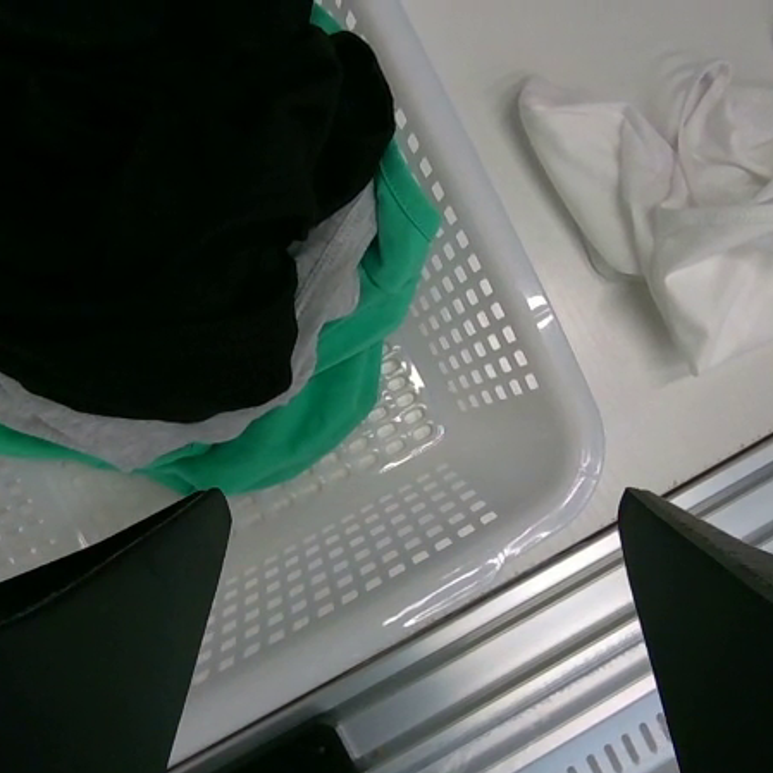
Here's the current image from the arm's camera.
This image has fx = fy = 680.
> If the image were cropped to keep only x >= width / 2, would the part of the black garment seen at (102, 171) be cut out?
yes
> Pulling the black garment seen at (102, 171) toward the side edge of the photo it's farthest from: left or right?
right
